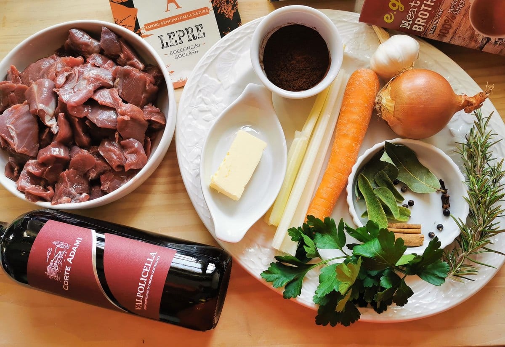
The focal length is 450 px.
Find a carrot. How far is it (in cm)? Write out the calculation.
Position in the image: (346, 140)
Edge pixels: (320, 218), (369, 70)
Size in pixels = √((369 − 320)² + (218 − 70)²) = 156 px
Physical size ≈ 15.4 cm
Depth = focal length × physical size / size in pixels = 450 × 15.4 / 156 = 44.4 cm
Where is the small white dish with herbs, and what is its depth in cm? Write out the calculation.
Position in the image: (409, 192)
Edge pixels: (354, 164), (464, 219)
Size in pixels = √((464 − 354)² + (219 − 164)²) = 123 px
Physical size ≈ 11.9 cm
Depth = focal length × physical size / size in pixels = 450 × 11.9 / 123 = 43.5 cm
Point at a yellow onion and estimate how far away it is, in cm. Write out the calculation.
Position in the image: (422, 103)
Edge pixels: (376, 106), (486, 98)
Size in pixels = √((486 − 376)² + (106 − 98)²) = 110 px
Physical size ≈ 10.3 cm
Depth = focal length × physical size / size in pixels = 450 × 10.3 / 110 = 42.1 cm
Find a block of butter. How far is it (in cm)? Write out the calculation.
Position in the image: (238, 165)
Edge pixels: (222, 193), (253, 136)
Size in pixels = √((253 − 222)² + (193 − 136)²) = 65 px
Physical size ≈ 6.2 cm
Depth = focal length × physical size / size in pixels = 450 × 6.2 / 65 = 42.9 cm
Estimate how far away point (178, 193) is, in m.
0.465
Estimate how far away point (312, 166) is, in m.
0.450
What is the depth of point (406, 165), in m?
0.441
